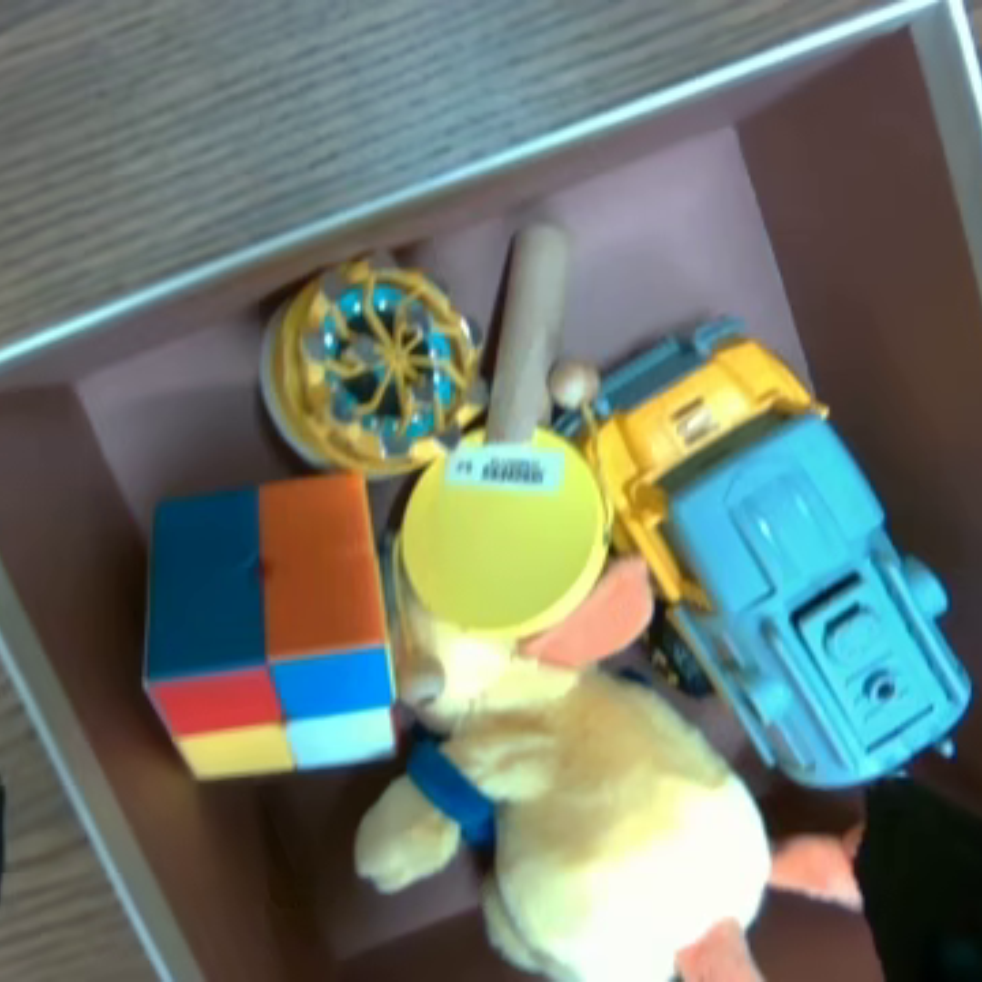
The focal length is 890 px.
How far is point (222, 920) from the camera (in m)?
0.193
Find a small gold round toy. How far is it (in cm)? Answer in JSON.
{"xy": [369, 339], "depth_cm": 20.0}
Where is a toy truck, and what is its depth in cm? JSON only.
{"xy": [795, 631], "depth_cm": 18.2}
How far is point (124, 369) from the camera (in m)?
0.231
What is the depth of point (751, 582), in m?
0.180
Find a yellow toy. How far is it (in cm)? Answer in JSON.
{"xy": [636, 868], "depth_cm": 18.7}
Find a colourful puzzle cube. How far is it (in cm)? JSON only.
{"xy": [265, 658], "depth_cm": 17.7}
